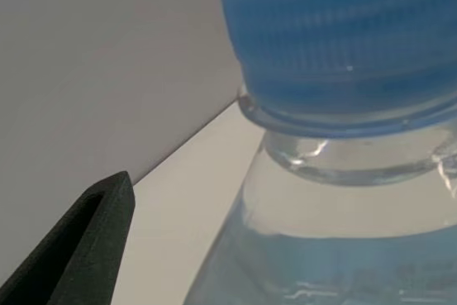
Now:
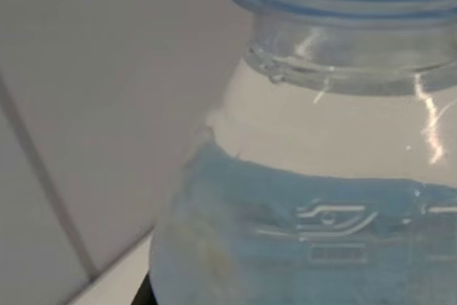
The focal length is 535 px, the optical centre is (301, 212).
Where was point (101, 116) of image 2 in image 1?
out of view
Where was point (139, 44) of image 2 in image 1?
out of view
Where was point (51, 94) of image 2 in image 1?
out of view
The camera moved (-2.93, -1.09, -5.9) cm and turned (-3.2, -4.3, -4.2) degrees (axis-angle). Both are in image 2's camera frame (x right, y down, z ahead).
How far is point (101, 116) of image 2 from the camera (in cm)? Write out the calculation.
Same point in image 1: out of view, so can't triangulate
Depth ≈ 33.4 cm
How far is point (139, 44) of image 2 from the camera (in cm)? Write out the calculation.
Same point in image 1: out of view, so can't triangulate
Depth ≈ 34.6 cm
